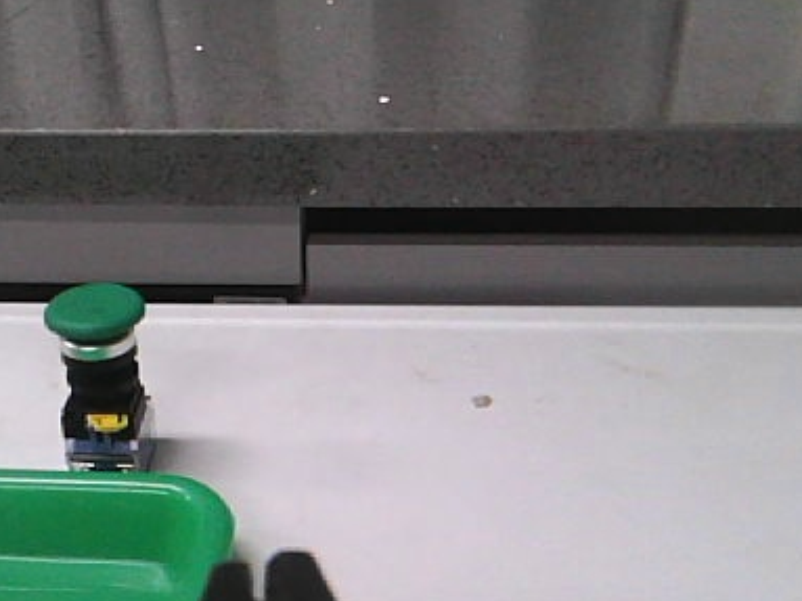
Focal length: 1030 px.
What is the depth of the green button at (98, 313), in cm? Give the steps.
Physical size: about 3.7 cm
Edge pixels: (45, 313), (143, 313)
Size in pixels = 143 - 45 = 98 px
Depth = focal length * physical size / size in pixels = 1030 * 3.7 / 98 = 38.9 cm
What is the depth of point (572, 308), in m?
0.54
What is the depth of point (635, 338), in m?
0.51
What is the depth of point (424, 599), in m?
0.36
